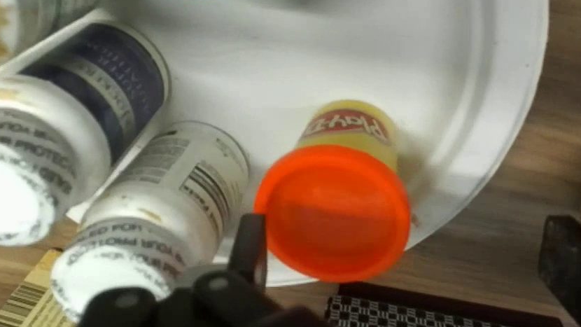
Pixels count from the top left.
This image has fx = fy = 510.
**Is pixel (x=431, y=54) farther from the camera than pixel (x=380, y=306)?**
Nope.

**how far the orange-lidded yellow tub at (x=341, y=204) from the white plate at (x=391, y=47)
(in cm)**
6.3

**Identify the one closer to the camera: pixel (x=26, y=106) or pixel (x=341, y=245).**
pixel (x=26, y=106)

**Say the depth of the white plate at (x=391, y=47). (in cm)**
18.6

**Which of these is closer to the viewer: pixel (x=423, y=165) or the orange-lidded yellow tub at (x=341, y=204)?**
orange-lidded yellow tub at (x=341, y=204)

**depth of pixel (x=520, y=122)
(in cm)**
17.3

